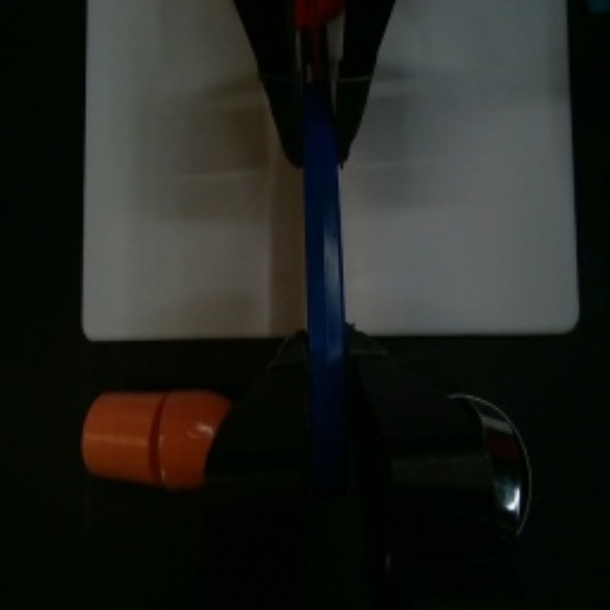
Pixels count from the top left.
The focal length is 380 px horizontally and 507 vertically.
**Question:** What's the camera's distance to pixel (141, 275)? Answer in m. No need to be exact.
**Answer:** About 0.20 m.

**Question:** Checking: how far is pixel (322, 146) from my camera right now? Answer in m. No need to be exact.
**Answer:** About 0.13 m.

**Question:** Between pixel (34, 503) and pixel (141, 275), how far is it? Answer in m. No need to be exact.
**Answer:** About 0.11 m.

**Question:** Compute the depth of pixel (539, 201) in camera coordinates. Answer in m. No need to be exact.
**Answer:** About 0.18 m.

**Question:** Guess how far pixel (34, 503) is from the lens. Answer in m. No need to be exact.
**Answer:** About 0.20 m.

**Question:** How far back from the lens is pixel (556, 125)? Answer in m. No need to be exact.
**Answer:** About 0.19 m.

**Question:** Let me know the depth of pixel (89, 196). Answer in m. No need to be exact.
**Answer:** About 0.21 m.

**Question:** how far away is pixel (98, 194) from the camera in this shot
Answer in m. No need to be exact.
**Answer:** About 0.21 m.

